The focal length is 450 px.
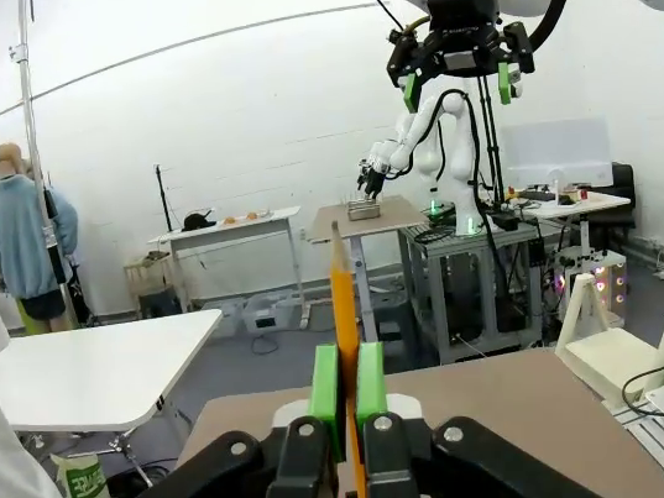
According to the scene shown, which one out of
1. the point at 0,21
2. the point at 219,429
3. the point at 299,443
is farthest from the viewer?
the point at 0,21

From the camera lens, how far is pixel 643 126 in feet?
9.701

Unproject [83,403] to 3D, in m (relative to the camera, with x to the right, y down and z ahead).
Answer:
(-0.500, 0.307, 0.767)

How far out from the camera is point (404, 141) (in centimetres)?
226.8

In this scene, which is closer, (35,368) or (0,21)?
(35,368)

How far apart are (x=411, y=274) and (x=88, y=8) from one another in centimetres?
423.7

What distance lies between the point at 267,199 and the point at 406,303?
220.2cm

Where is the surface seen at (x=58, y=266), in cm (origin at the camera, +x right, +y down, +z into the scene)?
(-113.2, 6.9, 162.2)

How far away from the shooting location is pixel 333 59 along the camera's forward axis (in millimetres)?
3989

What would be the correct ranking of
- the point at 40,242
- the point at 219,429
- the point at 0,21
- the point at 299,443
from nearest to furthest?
1. the point at 299,443
2. the point at 219,429
3. the point at 40,242
4. the point at 0,21

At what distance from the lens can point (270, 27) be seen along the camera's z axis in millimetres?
3916

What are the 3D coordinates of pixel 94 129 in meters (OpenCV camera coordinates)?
(-2.450, -1.233, 4.073)

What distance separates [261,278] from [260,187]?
2.952 ft

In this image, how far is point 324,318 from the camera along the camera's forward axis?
3779mm

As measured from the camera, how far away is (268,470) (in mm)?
104

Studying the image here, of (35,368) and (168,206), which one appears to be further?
(168,206)

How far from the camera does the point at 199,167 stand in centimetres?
417.9

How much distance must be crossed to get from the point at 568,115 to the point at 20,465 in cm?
467.6

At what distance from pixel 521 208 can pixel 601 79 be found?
2110 millimetres

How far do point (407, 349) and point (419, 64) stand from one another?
2314 millimetres

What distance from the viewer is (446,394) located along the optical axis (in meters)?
0.636

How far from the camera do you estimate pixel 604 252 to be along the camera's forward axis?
2528mm

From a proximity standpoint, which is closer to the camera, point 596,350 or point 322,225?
point 596,350
